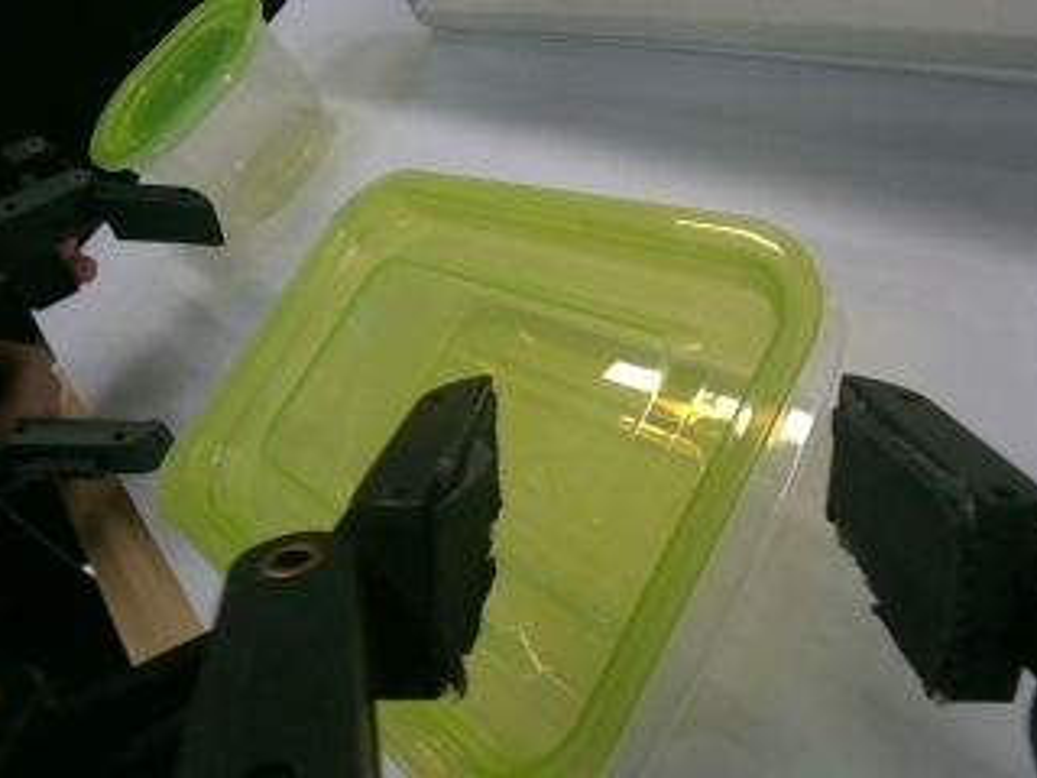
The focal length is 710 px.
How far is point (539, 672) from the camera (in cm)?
16.7
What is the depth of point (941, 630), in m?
0.074
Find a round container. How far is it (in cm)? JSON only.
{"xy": [218, 121], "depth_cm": 29.9}
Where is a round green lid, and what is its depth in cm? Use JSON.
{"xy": [179, 82], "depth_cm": 31.5}
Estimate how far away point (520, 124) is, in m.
0.269
